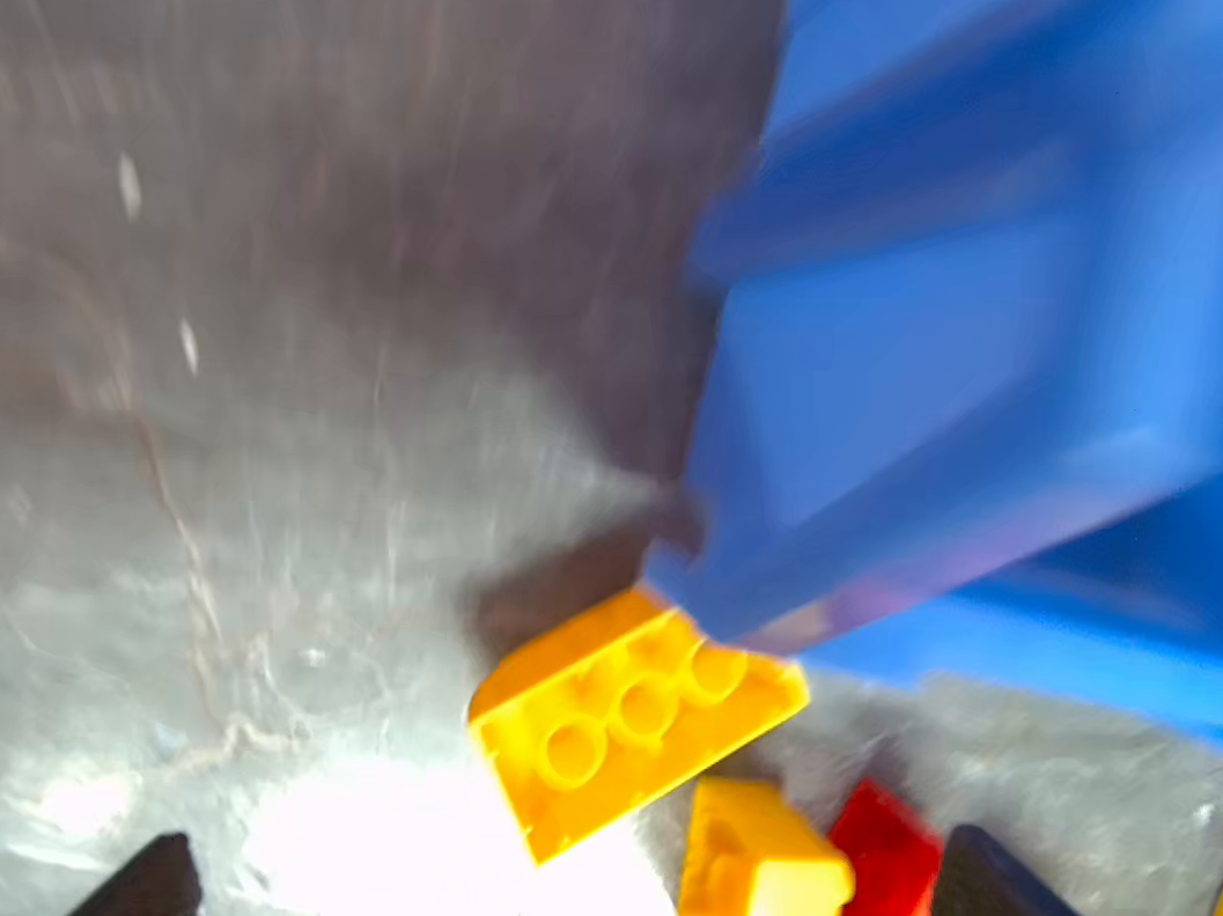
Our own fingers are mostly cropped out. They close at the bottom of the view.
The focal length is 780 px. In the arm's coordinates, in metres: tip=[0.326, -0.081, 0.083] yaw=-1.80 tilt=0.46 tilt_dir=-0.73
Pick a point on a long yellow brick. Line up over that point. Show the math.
Long yellow brick: pixel (634, 715)
Spot straight below the gripper: (487, 690)
Offset right in the picture ~ 0.028 m
Offset up in the picture ~ -0.005 m
Picture right, in the arm's axes = (cos(yaw), sin(yaw)) = (cos(-1.80), sin(-1.80)) = (-0.227, -0.974)
Picture up, in the arm's axes = (-sin(yaw), cos(yaw)) = (0.974, -0.227)
Move = offset right * picture right + offset up * picture up = 0.028 * (-0.227, -0.974) + (-0.005) * (0.974, -0.227) = (-0.011, -0.026) m
New position = tip + move = (0.326, -0.081) + (-0.011, -0.026) = (0.315, -0.107) m
Length of the move = sqrt((-0.011)**2 + (-0.026)**2) = 0.028 m
Lined up to begin with (within 0.02 m)? 0.028 >= 0.02, so no
